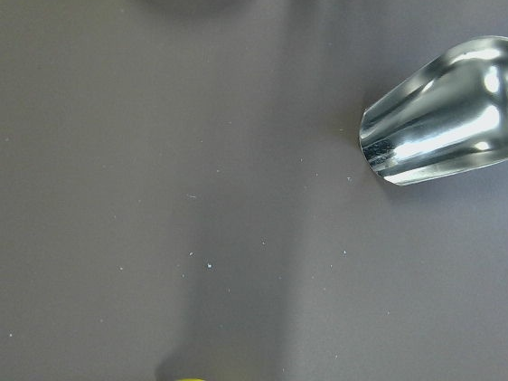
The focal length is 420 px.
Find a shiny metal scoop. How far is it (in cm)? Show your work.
Pixel: (476, 107)
Endpoints: (453, 47), (492, 164)
Span in the image = √((492 - 453)² + (164 - 47)²) = 123 px
True span ≈ 9.7 cm
Distance = focal length × true span / span in the image = 420 × 9.7 / 123 = 33.1 cm
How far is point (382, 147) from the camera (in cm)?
35.3
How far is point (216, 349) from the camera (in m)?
0.36
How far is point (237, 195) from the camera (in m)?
0.37
